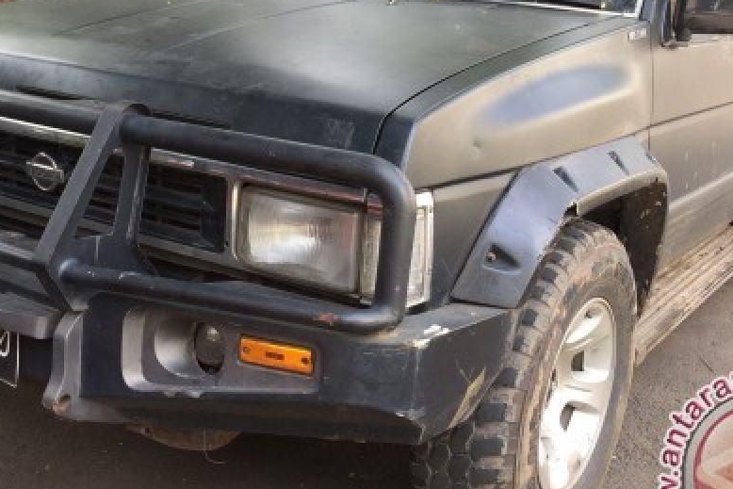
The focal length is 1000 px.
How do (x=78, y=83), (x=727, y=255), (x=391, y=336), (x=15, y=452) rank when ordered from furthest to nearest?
(x=727, y=255)
(x=15, y=452)
(x=78, y=83)
(x=391, y=336)

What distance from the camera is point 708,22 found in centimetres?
310

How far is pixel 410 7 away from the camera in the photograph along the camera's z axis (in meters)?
2.97

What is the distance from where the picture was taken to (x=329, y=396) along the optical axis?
2057 millimetres

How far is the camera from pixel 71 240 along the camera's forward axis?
6.96 ft

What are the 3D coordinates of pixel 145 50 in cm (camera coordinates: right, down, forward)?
(-55, -49, 247)

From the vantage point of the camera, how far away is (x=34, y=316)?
2.17 metres

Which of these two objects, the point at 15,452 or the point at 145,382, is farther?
the point at 15,452

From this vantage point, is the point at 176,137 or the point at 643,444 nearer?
the point at 176,137

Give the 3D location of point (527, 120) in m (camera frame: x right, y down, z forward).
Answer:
(0.38, -0.30, 2.41)

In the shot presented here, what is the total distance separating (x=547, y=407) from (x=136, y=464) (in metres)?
1.27

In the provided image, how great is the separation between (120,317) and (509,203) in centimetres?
92

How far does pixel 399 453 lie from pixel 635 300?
902 mm

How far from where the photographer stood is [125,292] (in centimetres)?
211

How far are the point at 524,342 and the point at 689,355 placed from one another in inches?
84.6

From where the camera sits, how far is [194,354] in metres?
2.27

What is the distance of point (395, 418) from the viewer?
6.75ft

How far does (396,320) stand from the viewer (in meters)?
2.00

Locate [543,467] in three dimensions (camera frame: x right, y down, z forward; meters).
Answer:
(0.46, 0.58, 2.66)

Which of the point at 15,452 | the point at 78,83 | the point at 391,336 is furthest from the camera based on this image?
the point at 15,452

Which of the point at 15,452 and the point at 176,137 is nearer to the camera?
the point at 176,137

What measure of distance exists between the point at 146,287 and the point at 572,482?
4.49ft

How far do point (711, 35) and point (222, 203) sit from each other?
197 centimetres
